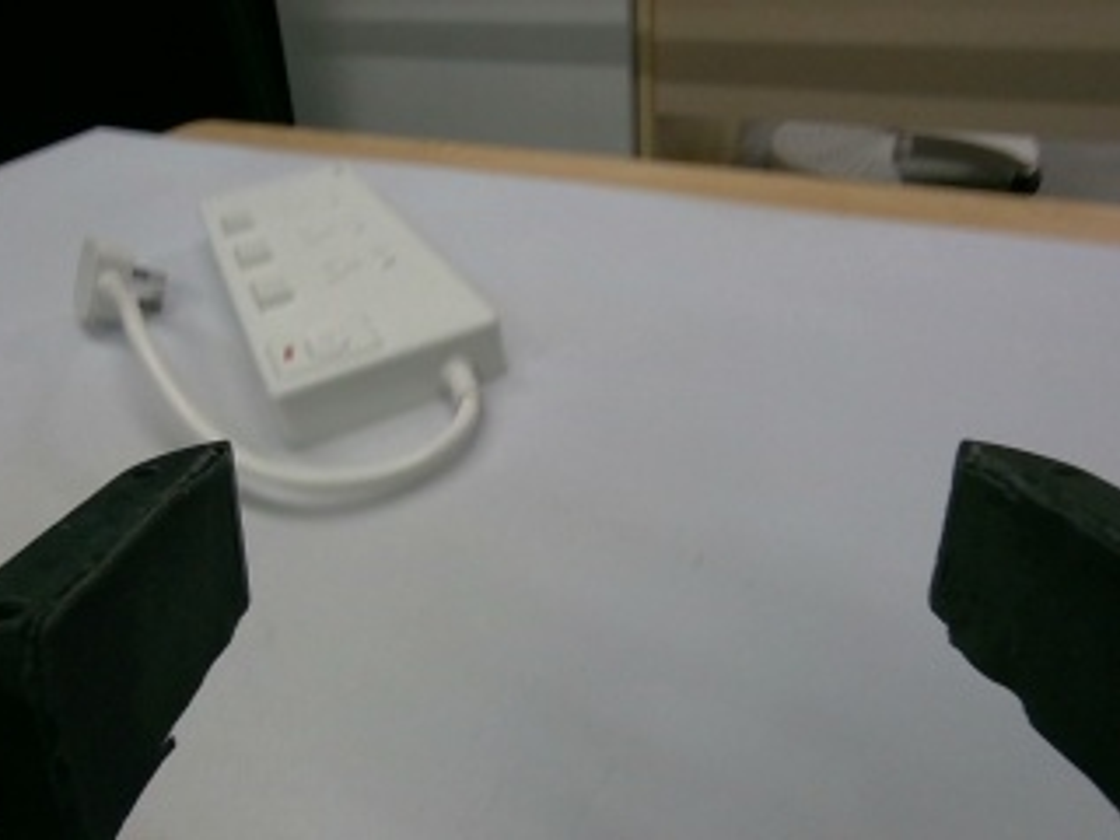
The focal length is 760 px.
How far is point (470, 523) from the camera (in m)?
0.23
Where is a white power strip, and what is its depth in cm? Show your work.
Position in the image: (358, 309)
Opposite edges: (243, 327), (437, 257)
Size in pixels = sqrt((437 - 243)^2 + (327 - 257)^2) = 206 px
Physical size ≈ 8.3 cm
Depth = focal length * physical size / size in pixels = 760 * 8.3 / 206 = 30.6 cm
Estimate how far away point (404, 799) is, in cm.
16.5
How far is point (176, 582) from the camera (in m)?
0.08
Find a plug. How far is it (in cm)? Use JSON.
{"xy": [103, 257], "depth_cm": 33.7}
